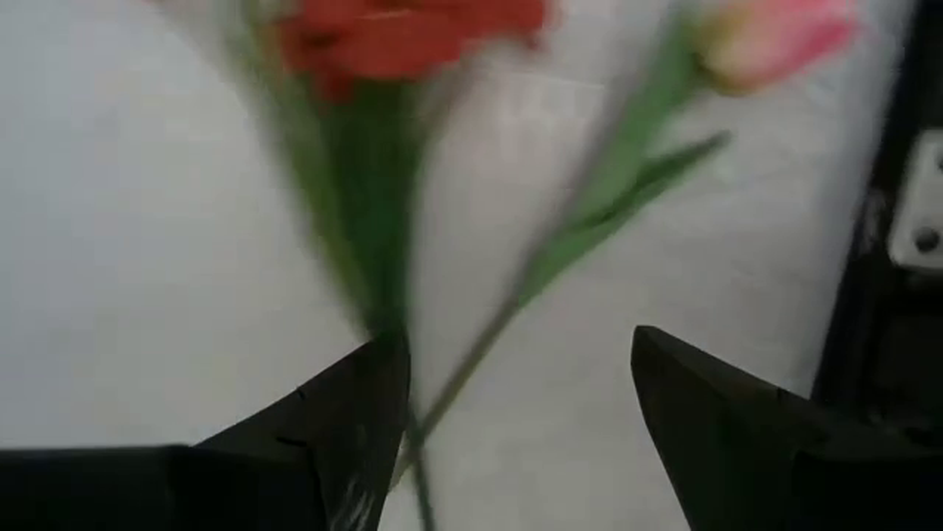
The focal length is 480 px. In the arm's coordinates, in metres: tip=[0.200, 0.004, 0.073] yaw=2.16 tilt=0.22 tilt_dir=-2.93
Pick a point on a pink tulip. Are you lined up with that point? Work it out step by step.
Pink tulip: pixel (763, 36)
Going straight down, the gripper lands at: (488, 282)
Offset right in the picture ≈ 0.089 m
Offset up in the picture ≈ 0.086 m
Picture right, in the arm's axes = (cos(yaw), sin(yaw)) = (cos(2.16), sin(2.16)) = (-0.556, 0.831)
Picture up, in the arm's axes = (-sin(yaw), cos(yaw)) = (-0.831, -0.556)
Move = offset right × picture right + offset up × picture up = 0.089 × (-0.556, 0.831) + 0.086 × (-0.831, -0.556) = (-0.121, 0.026) m
New position = tip + move = (0.200, 0.004) + (-0.121, 0.026) = (0.079, 0.030) m
Distance to move = √((-0.121)² + 0.026²) = 0.124 m
Lined up (within 0.02 m)? 0.124 ≥ 0.02, so no
